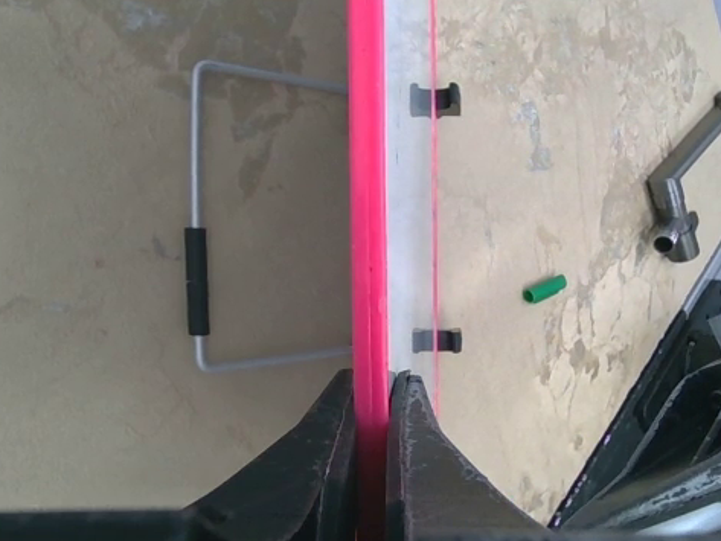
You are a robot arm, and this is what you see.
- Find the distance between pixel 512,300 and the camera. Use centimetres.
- Looks like 48.4 centimetres.
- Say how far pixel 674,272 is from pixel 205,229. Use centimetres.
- Looks like 49.6 centimetres.
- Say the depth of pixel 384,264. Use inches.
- About 4.4 inches from the camera.
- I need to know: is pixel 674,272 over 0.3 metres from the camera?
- yep
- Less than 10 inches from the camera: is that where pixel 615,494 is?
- yep
